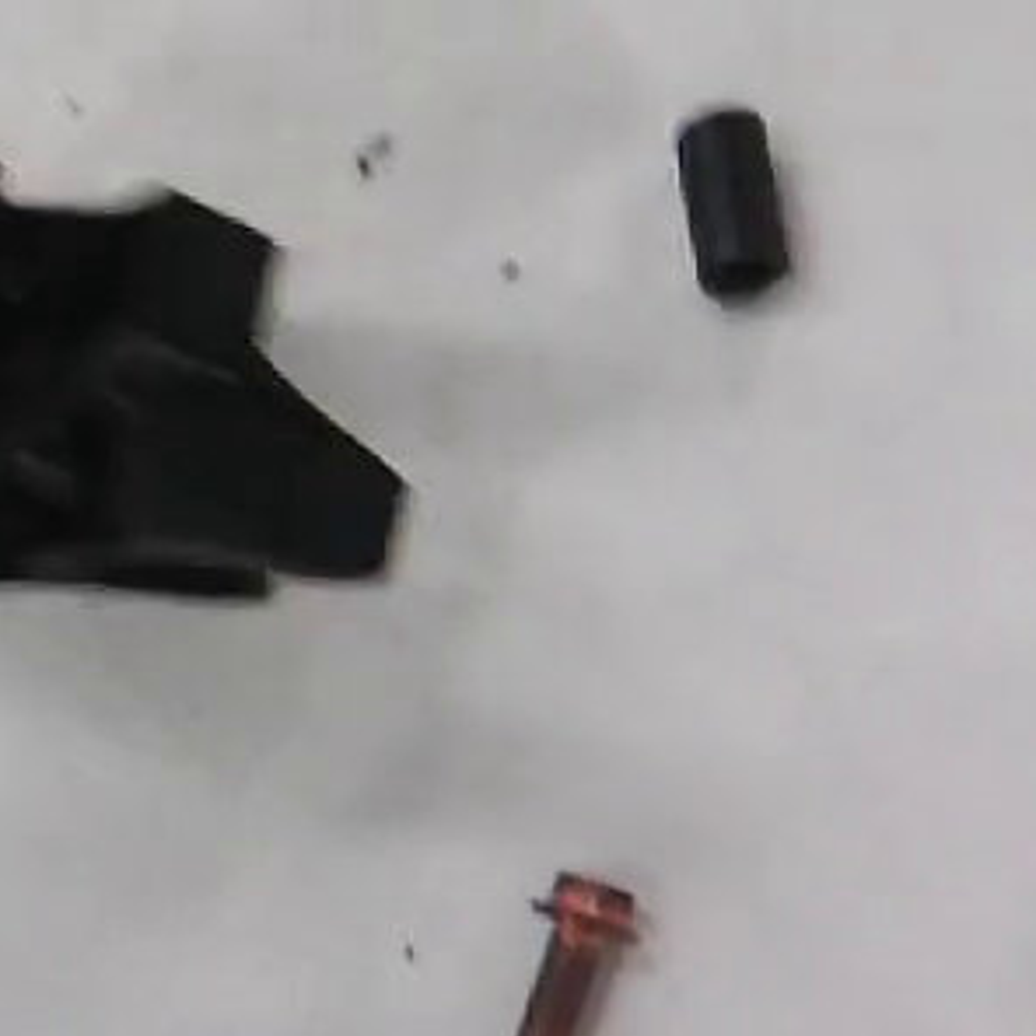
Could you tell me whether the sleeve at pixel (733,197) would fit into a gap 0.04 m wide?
Yes.
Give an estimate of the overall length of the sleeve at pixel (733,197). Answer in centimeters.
3.5 cm.
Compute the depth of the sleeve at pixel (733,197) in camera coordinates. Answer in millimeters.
314 mm.
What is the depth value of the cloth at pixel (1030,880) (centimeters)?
28.8 cm.
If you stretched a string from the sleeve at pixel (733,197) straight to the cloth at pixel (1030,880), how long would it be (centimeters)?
13.2 cm.
